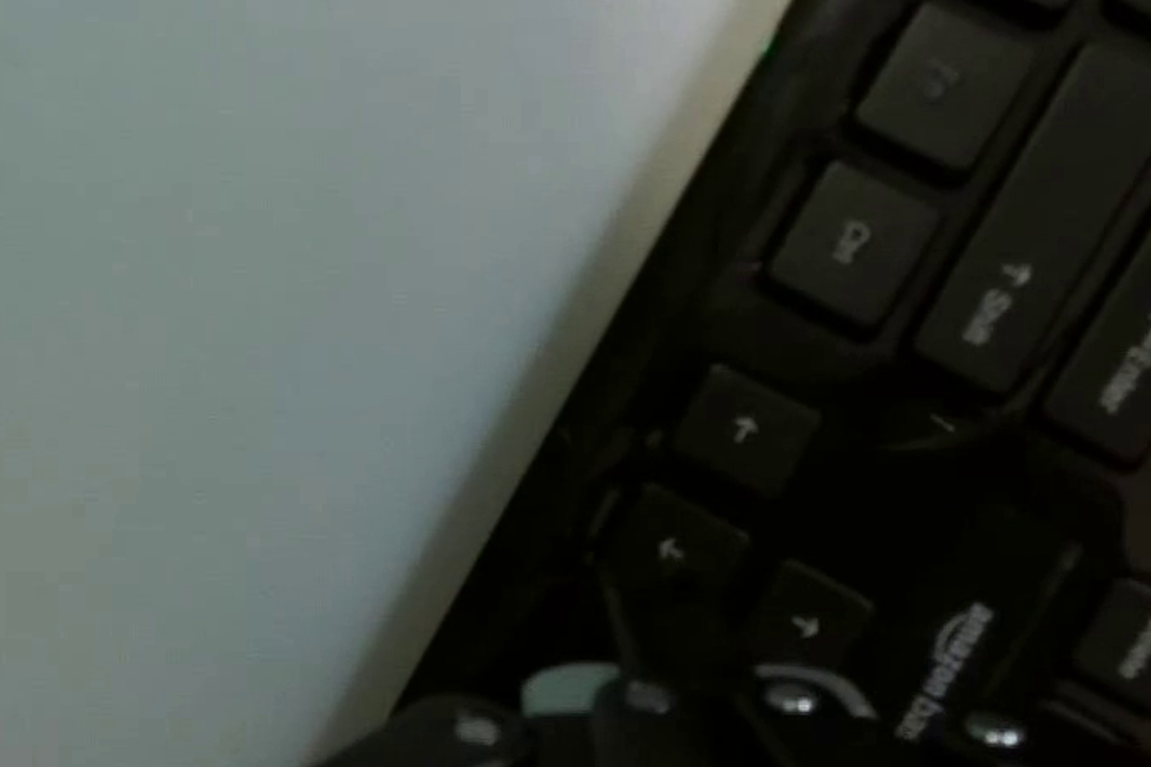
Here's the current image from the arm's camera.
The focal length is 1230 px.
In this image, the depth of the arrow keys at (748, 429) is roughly 17 cm.
